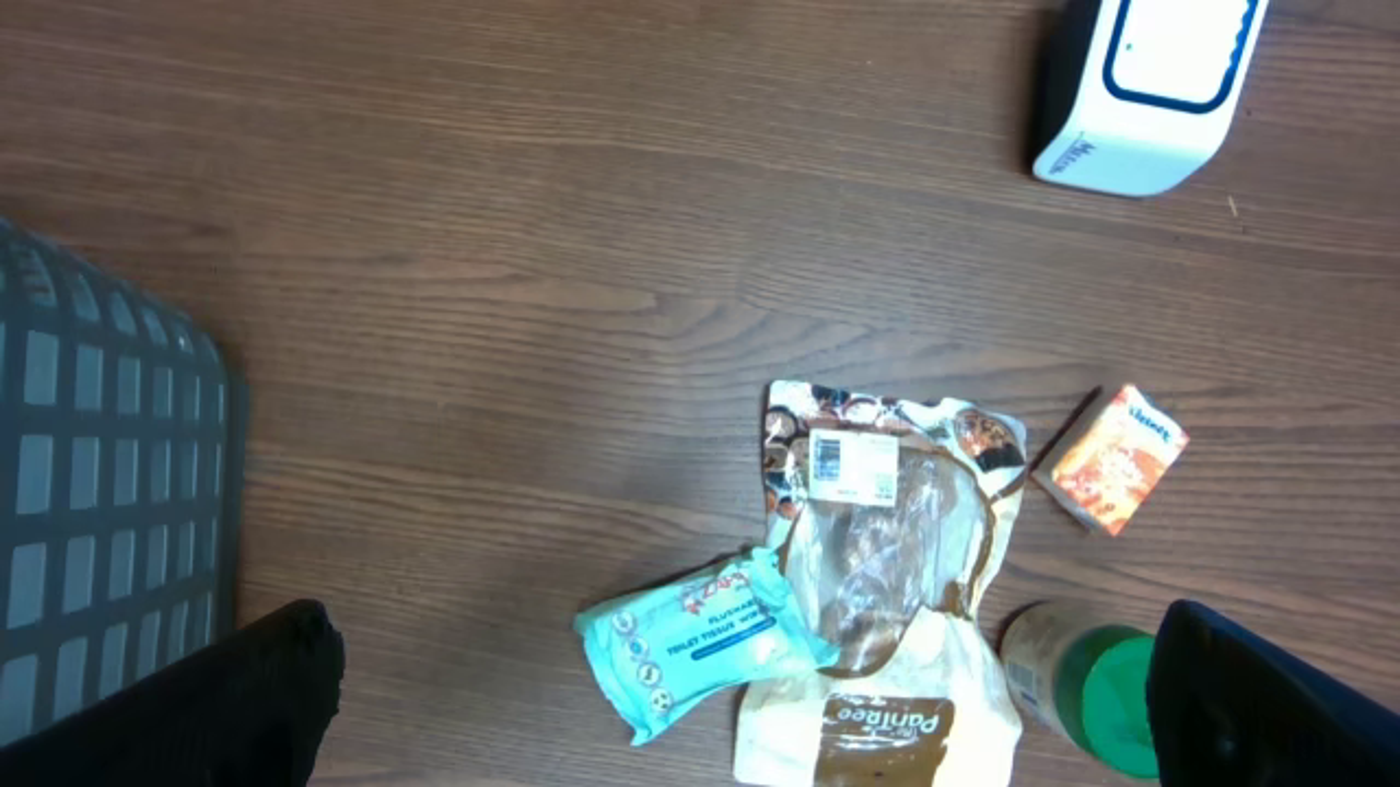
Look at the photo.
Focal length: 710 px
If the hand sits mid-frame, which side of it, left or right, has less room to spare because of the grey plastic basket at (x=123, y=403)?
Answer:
left
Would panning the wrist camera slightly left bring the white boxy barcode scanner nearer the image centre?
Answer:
no
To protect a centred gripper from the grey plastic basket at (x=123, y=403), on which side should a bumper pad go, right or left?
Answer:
left
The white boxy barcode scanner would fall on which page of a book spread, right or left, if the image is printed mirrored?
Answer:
left
